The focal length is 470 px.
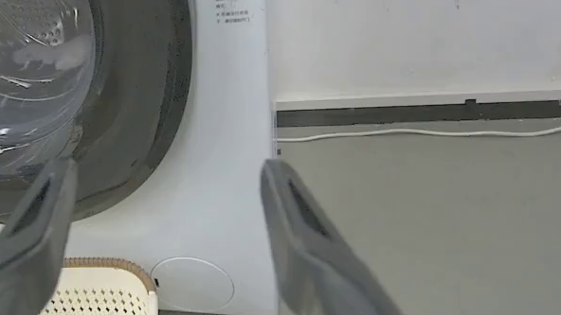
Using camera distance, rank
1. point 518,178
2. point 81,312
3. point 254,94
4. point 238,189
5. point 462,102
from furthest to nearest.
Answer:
point 462,102, point 518,178, point 81,312, point 238,189, point 254,94

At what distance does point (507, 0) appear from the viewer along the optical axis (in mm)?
967

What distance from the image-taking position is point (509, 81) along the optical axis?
1059 millimetres

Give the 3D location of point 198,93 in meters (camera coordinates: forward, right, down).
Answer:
(0.454, -0.080, -0.064)

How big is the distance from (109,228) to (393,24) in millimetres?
695

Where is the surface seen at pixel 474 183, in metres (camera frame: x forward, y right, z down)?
(0.943, 0.335, 0.045)

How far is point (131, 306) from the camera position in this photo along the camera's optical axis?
1.953 feet

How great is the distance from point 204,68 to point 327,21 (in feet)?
1.944

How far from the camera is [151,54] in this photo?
0.380 m

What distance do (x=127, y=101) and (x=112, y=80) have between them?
0.077 ft

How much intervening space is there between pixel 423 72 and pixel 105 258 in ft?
2.481

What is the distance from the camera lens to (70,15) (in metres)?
0.430

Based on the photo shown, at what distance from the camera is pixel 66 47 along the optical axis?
0.452 metres

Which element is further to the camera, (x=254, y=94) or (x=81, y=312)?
(x=81, y=312)

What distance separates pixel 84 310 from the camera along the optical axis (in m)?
0.604

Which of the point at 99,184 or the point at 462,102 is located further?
the point at 462,102

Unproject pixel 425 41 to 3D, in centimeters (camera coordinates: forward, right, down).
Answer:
(100.6, 27.4, -23.0)

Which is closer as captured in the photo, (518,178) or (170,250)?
(170,250)

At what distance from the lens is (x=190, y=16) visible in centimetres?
36.8

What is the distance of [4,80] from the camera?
47.7 cm

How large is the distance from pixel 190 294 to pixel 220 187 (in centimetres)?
19.7

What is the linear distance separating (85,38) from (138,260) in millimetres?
304

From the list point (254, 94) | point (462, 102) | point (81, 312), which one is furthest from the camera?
point (462, 102)
